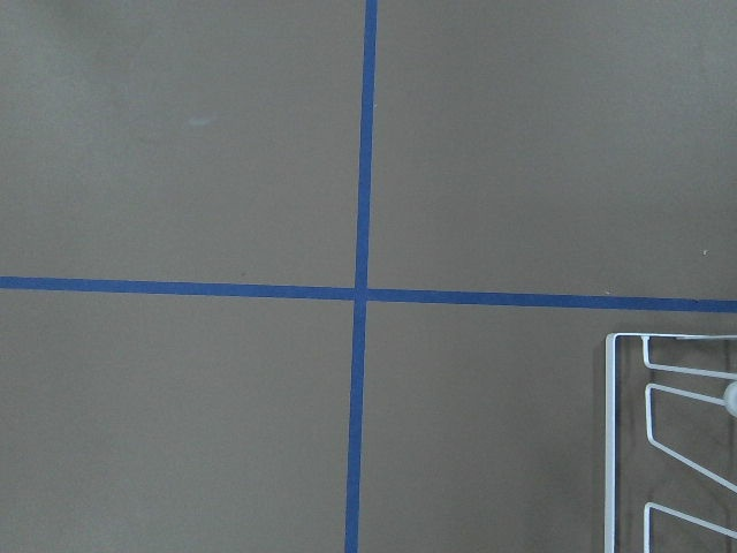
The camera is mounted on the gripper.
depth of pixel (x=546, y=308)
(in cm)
42.9 centimeters
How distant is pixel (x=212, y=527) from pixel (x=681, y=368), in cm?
38.8 centimeters
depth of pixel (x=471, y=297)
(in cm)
43.2 centimeters
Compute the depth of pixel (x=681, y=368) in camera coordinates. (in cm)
41.9 centimeters
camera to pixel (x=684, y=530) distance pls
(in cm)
40.6 centimeters
